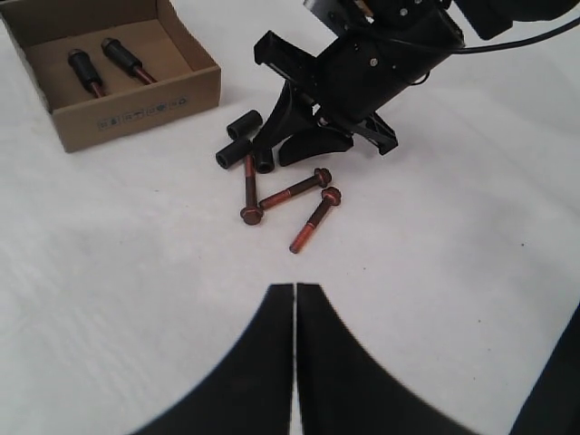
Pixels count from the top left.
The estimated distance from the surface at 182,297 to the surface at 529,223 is 33.4 centimetres.
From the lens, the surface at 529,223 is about 44.0 centimetres away.
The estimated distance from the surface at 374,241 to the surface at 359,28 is 18.1 centimetres.
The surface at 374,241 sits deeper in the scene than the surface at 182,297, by 5.6 centimetres.
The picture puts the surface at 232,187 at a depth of 40.1 centimetres.
